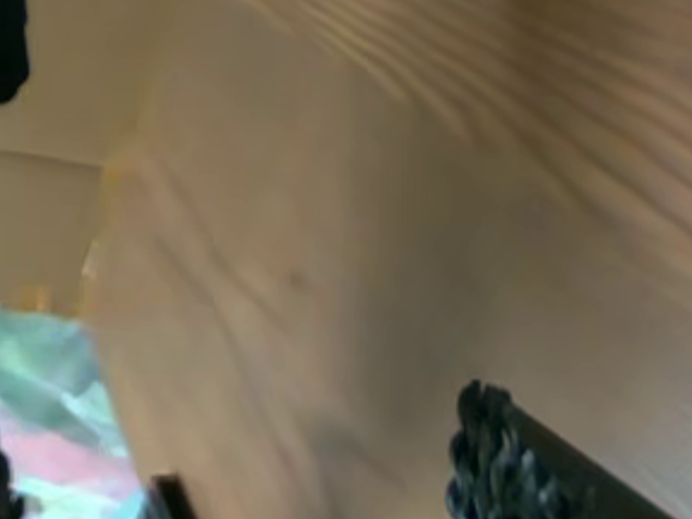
shallower of pixel (561, 102) and pixel (301, 385): pixel (561, 102)
closest between pixel (325, 445) and pixel (544, 479): pixel (544, 479)
more distant: pixel (222, 73) or pixel (364, 323): pixel (222, 73)
sensor-to-pixel (457, 352) distance: 17 in
measured distance pixel (222, 73) to pixel (561, 102): 15 in
